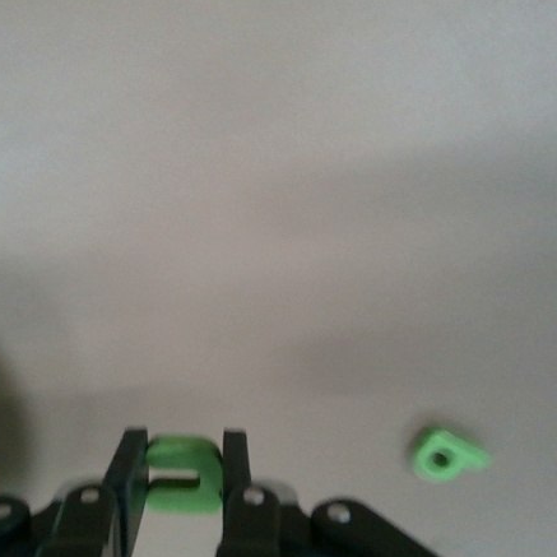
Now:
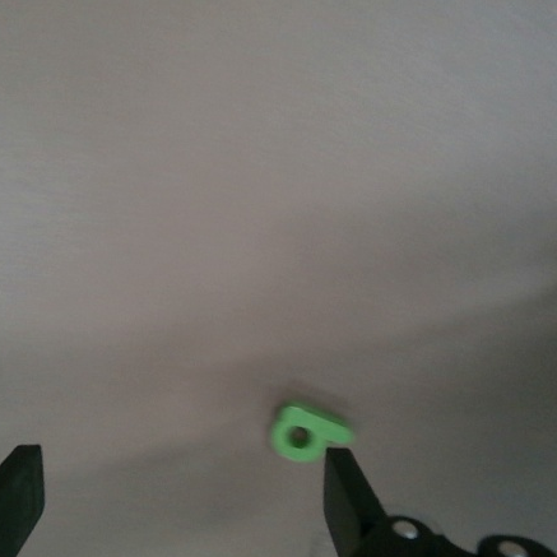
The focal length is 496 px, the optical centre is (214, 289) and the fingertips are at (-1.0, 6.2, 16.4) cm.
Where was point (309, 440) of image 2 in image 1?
[451, 460]
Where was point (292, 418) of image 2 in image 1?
[441, 440]
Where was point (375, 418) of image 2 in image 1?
[510, 444]
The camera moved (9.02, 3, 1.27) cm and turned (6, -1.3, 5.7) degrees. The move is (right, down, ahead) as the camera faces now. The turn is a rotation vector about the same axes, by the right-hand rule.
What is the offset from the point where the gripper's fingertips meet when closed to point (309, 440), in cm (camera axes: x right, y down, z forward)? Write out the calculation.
In image 1: (451, 460)
Lens distortion: small
Without the rotation = (451, 460) rotated by (-6, 1.3, -5.7) degrees = (494, 496)
Shift in x = 494 - 309 = 185 px
Pixels from centre = 494 - 214 = 280 px
Depth = (focal length × move right - pixels from centre × move ahead) / shift = (496 × 9.02 - 280 × 1.27) / 185 = (4473.92 - 355.6) / 185 = 4118.32 / 185 = 22.3 cm
Right of the camera = (x - centre x) × depth / focal length = (309 - 214) × 22.3 / 496 = 4.3 cm
Down from the camera = (y - centre y) × depth / focal length = (440 - 289) × 22.3 / 496 = 6.8 cm
From the fingertips = (right, down, depth) - fingertips = (4.3, 6.8, 22.3) - (-1.0, 6.2, 16.4) = (5.3, 0.6, 5.9) cm
Between the fingers? no
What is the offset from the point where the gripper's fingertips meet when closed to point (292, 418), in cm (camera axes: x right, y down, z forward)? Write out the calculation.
In image 1: (441, 440)
Lens distortion: small
Without the rotation = (441, 440) rotated by (-6, 1.3, -5.7) degrees = (481, 475)
Shift in x = 481 - 292 = 189 px
Pixels from centre = 481 - 214 = 267 px
Depth = (focal length × move right - pixels from centre × move ahead) / shift = (496 × 9.02 - 267 × 1.27) / 189 = (4473.92 - 339.09) / 189 = 4134.83 / 189 = 21.9 cm
Right of the camera = (x - centre x) × depth / focal length = (292 - 214) × 21.9 / 496 = 3.4 cm
Down from the camera = (y - centre y) × depth / focal length = (418 - 289) × 21.9 / 496 = 5.7 cm
From the fingertips = (right, down, depth) - fingertips = (3.4, 5.7, 21.9) - (-1.0, 6.2, 16.4) = (4.4, -0.5, 5.5) cm
Between the fingers? no
